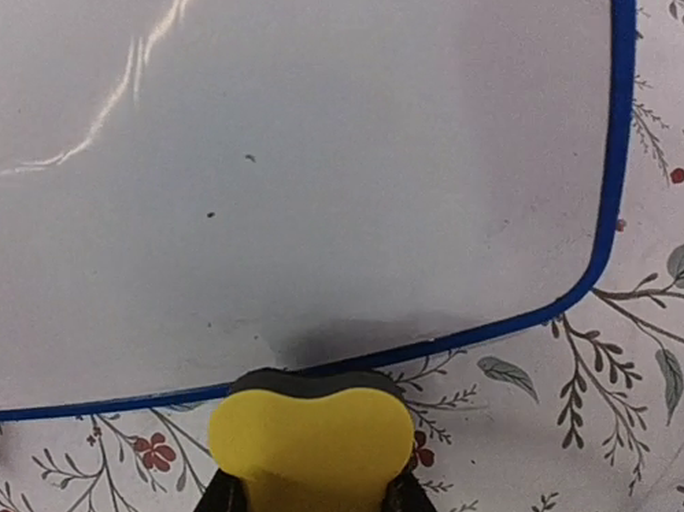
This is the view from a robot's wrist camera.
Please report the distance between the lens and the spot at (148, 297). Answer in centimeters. approx. 10.1 centimeters
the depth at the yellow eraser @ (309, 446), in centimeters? approx. 8.0 centimeters
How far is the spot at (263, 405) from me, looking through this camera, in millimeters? approx. 80 millimeters
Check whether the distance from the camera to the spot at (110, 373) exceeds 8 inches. nope
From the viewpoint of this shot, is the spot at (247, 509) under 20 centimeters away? yep
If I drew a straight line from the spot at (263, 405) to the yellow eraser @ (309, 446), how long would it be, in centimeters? approx. 1.1 centimeters
